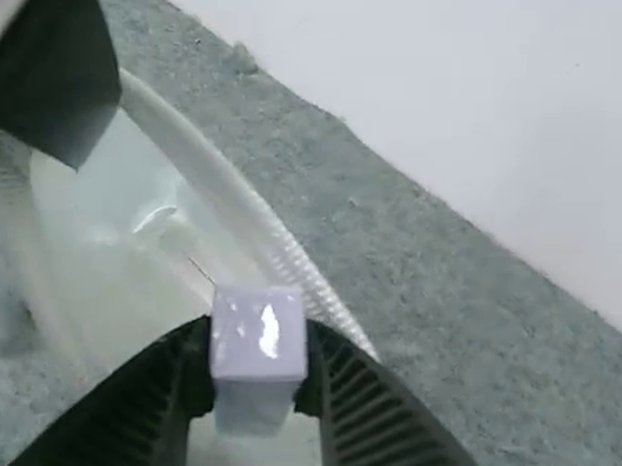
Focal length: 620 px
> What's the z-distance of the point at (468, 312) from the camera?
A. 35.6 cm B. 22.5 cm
A. 35.6 cm
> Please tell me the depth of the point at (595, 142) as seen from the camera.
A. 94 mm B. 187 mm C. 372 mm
C. 372 mm
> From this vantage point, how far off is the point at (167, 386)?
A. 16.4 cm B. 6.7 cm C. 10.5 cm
C. 10.5 cm
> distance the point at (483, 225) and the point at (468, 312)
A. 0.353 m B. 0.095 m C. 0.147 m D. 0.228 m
B. 0.095 m
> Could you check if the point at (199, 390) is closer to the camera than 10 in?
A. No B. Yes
B. Yes
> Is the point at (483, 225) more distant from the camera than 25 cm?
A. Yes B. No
A. Yes
